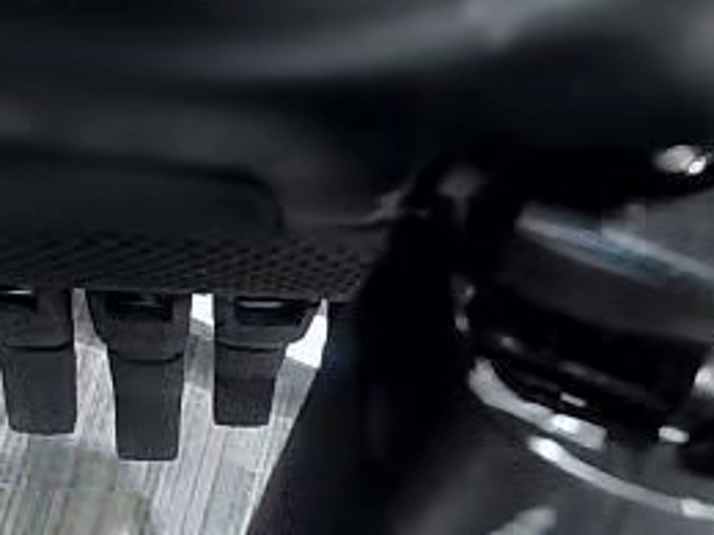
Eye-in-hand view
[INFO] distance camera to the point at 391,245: 7.0cm
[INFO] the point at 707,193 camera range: 6.2cm
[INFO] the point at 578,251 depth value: 5.9cm
